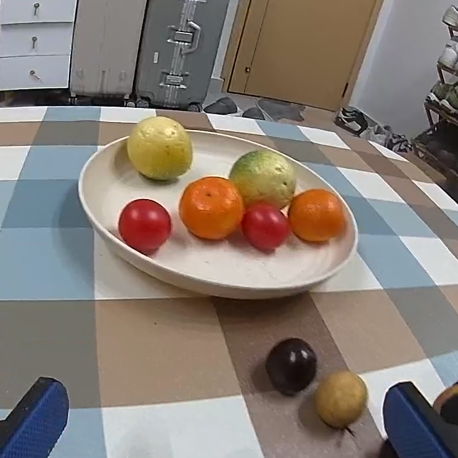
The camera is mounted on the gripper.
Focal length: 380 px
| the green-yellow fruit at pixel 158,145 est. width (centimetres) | 4.9 |
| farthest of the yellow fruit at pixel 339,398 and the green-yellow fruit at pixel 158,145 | green-yellow fruit |
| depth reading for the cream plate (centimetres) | 23.6 |
